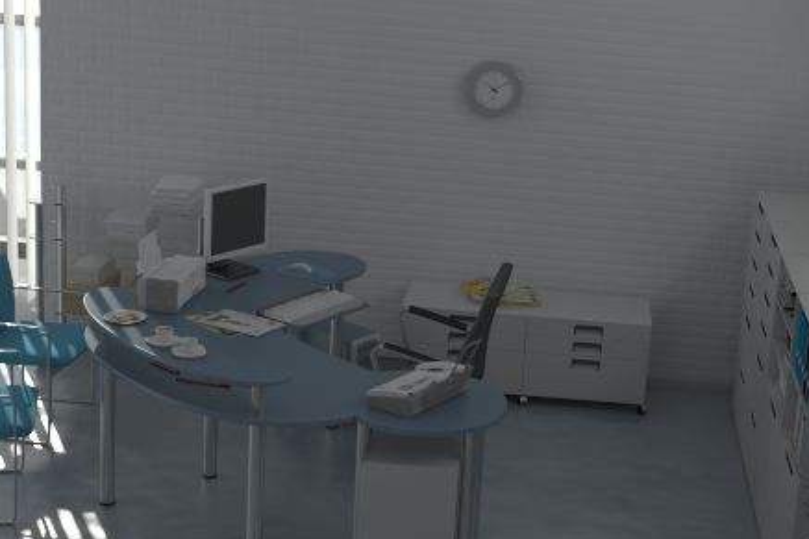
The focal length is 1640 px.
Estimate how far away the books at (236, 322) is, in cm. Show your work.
Endpoints: (191, 320), (282, 323)
True size ≈ 37.4 cm
Size in pixels = √((282 - 191)² + (323 - 320)²) = 91 px
Depth = focal length × true size / size in pixels = 1640 × 37.4 / 91 = 674.0 cm
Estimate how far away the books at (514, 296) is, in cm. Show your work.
Endpoints: (481, 294), (536, 295)
True size ≈ 27.7 cm
Size in pixels = √((536 - 481)² + (295 - 294)²) = 55 px
Depth = focal length × true size / size in pixels = 1640 × 27.7 / 55 = 826.0 cm
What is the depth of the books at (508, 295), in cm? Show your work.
Endpoints: (472, 296), (536, 296)
True size ≈ 32.2 cm
Size in pixels = 536 - 472 = 64 px
Depth = focal length × true size / size in pixels = 1640 × 32.2 / 64 = 825.1 cm
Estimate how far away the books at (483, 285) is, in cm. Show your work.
Endpoints: (459, 285), (536, 296)
True size ≈ 38.7 cm
Size in pixels = √((536 - 459)² + (296 - 285)²) = 78 px
Depth = focal length × true size / size in pixels = 1640 × 38.7 / 78 = 813.7 cm
